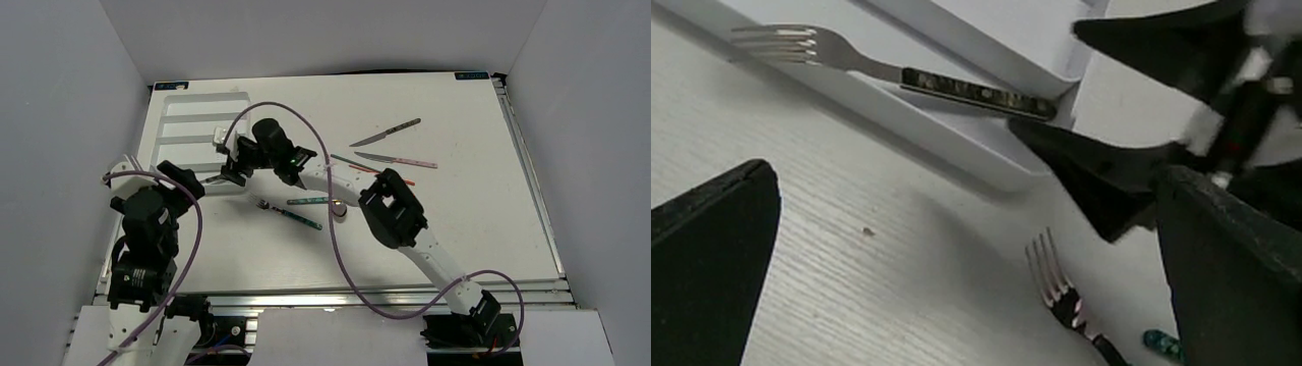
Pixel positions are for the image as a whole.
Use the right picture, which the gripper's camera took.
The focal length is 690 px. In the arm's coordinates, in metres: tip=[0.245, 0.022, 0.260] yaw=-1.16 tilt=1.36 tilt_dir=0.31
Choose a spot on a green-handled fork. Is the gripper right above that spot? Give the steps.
Green-handled fork: pixel (1099, 338)
Spot straight below the gripper: (778, 323)
Error right in the image ≈ 0.192 m
Error up in the image ≈ 0.000 m
Image right, in the arm's axes = (cos(yaw), sin(yaw)) = (cos(-1.16), sin(-1.16)) = (0.399, -0.917)
Image up, in the arm's axes = (-sin(yaw), cos(yaw)) = (0.917, 0.399)
Move = error right * image right + error up * image up = 0.192 * (0.399, -0.917) + 0.000 * (0.917, 0.399) = (0.077, -0.176) m
New position = tip + move = (0.245, 0.022) + (0.077, -0.176) = (0.322, -0.154) m
Distance to move = sqrt(0.077^2 + (-0.176)^2) = 0.192 m
Lined up (within 0.02 m)? 0.192 >= 0.02, so no
